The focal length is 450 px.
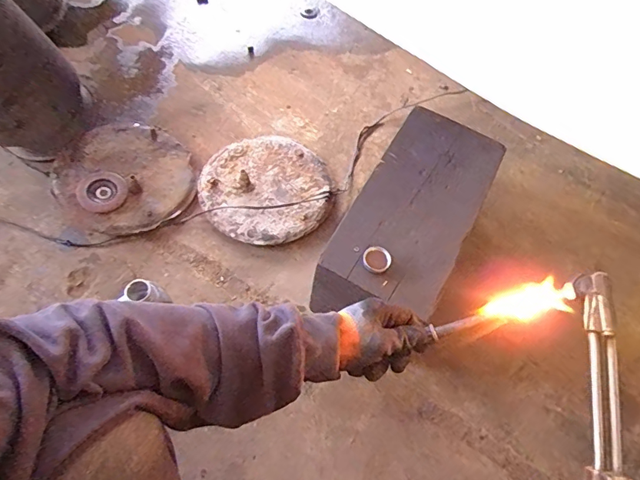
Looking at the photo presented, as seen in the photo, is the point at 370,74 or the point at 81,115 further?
the point at 370,74

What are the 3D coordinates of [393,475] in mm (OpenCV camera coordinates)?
(123, 399, 754)

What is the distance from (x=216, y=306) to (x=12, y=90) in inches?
28.92

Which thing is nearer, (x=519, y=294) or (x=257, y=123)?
(x=519, y=294)

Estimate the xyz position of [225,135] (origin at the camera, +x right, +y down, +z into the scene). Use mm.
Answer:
(-244, -271, 1146)

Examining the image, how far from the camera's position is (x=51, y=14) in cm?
126.2

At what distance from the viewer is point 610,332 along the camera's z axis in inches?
14.48

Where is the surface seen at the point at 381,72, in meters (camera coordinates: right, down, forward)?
(0.175, -0.479, 1.273)

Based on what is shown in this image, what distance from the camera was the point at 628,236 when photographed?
3.464ft

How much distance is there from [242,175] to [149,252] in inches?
10.19

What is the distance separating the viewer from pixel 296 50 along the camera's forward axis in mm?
1287

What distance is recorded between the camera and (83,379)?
13.38 inches

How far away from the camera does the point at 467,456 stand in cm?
77.8

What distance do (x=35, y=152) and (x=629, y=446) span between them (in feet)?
4.497

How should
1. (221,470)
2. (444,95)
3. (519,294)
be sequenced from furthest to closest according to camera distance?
1. (444,95)
2. (221,470)
3. (519,294)

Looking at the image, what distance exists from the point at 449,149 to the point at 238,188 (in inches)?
18.10

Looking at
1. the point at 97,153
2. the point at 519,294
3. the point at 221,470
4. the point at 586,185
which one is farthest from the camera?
the point at 586,185

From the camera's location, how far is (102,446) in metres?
0.331

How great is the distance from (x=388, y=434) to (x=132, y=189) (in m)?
0.716

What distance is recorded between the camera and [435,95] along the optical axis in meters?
1.241

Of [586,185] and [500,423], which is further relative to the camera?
[586,185]

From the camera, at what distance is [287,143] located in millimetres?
1097

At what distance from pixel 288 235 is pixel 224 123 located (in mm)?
400
